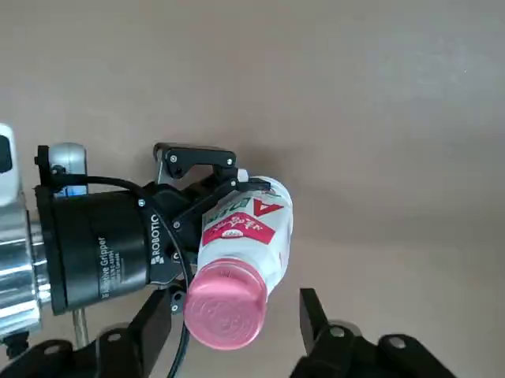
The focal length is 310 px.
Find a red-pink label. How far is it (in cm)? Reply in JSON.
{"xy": [239, 224], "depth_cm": 19.8}
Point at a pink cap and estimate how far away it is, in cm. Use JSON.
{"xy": [225, 306], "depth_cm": 15.0}
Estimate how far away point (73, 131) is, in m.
0.344
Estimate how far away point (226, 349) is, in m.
0.151
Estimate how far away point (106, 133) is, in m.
0.340
